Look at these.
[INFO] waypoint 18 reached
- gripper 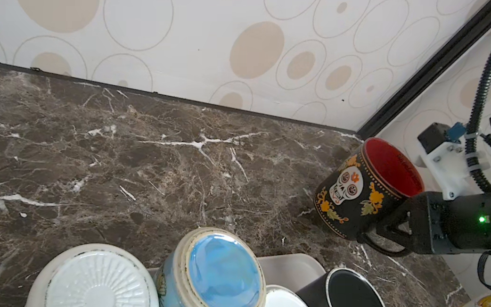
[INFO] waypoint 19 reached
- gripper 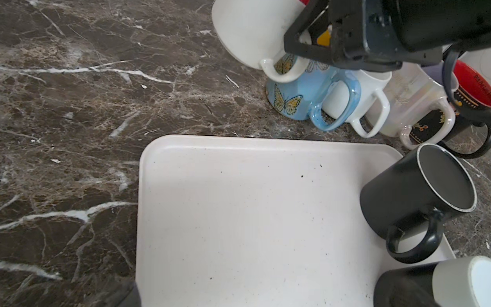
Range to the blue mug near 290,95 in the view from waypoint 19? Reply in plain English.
Its depth is about 13.7 inches.

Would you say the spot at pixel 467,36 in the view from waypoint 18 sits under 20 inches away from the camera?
no

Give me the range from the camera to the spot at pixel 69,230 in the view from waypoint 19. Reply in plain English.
The spot at pixel 69,230 in the view from waypoint 19 sits about 9.1 inches away.

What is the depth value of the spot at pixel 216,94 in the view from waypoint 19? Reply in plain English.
Roughly 14.2 inches from the viewpoint.

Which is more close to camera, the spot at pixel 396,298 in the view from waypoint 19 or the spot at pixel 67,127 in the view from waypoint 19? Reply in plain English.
The spot at pixel 396,298 in the view from waypoint 19 is in front.

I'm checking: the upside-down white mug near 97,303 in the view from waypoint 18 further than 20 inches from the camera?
no

